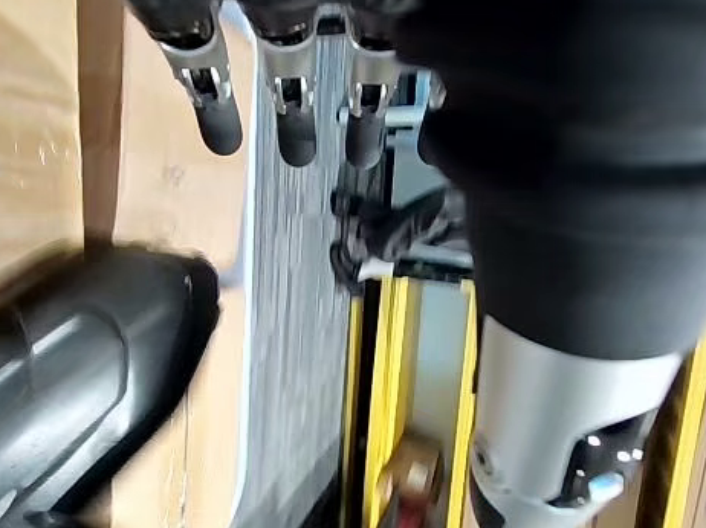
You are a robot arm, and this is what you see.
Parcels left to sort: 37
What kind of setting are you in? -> An indoor work area
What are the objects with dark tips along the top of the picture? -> Robotic fingers
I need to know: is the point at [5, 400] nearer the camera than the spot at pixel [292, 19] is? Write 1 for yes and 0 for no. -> 0
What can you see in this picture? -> Black and silver robotic fingers and a robot arm are in front of cardboard, a long grey streaked surface and some yellow bars.
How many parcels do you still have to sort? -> I have 37 parcels left to sort.
